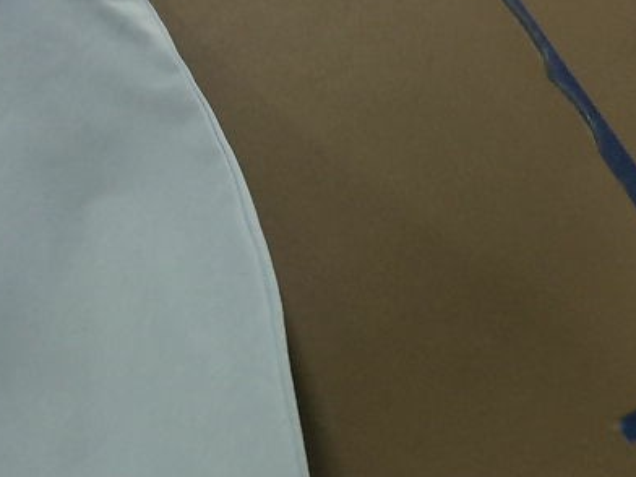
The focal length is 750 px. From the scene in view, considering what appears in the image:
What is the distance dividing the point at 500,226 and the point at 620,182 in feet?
0.172

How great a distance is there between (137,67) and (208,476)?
18.7 cm

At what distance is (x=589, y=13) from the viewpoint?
0.340 m

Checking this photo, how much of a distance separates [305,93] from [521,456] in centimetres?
18.1

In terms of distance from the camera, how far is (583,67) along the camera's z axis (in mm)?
334

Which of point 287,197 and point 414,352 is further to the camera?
point 287,197

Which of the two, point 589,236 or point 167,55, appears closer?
point 589,236

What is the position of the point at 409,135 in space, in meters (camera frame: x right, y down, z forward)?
(0.040, -0.045, 0.334)

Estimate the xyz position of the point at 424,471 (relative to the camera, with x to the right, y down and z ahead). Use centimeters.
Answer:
(4.2, 9.3, 29.6)

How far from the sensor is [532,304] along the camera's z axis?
0.310 metres

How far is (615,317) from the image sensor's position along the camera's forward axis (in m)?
0.305

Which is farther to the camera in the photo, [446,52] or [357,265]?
[446,52]

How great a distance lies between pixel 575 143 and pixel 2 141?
0.845ft

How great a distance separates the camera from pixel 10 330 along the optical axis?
325 millimetres

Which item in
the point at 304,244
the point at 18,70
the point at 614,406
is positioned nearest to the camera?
the point at 614,406

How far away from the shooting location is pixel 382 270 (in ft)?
1.047

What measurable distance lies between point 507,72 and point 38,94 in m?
0.215

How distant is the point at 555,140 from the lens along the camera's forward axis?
1.073 feet

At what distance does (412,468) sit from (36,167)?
21.4 cm

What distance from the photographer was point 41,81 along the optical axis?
35.5cm

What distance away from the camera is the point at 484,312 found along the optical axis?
311 mm

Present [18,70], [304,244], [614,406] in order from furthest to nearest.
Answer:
[18,70] → [304,244] → [614,406]

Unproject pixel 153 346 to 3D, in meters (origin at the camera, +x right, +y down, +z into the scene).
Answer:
(-0.069, 0.045, 0.308)
